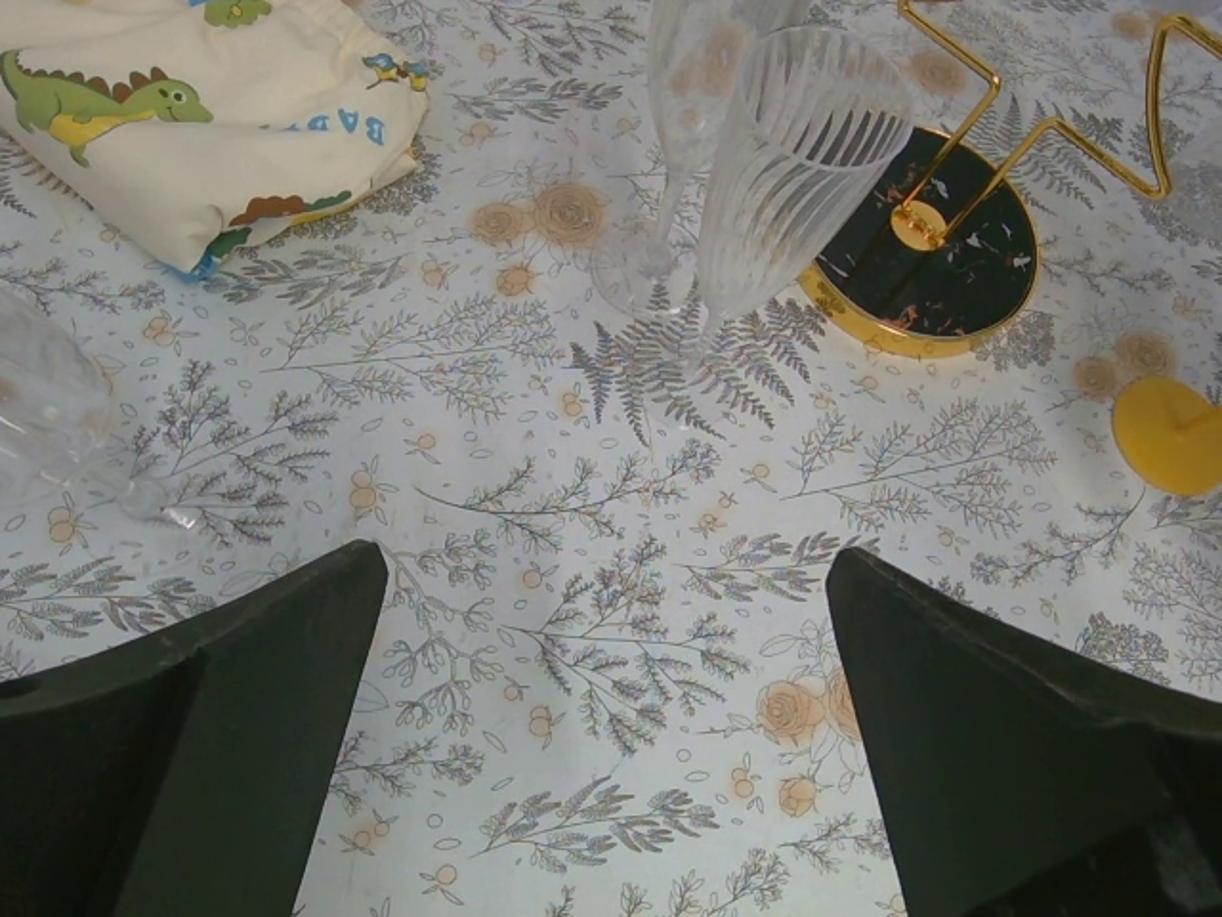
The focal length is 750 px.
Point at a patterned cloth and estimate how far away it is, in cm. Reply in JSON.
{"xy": [604, 725], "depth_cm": 34.9}
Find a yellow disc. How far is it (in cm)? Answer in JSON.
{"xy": [1165, 425], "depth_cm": 43.9}
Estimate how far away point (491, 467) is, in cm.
38.2
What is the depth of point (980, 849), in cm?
8.9
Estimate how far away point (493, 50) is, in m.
0.47
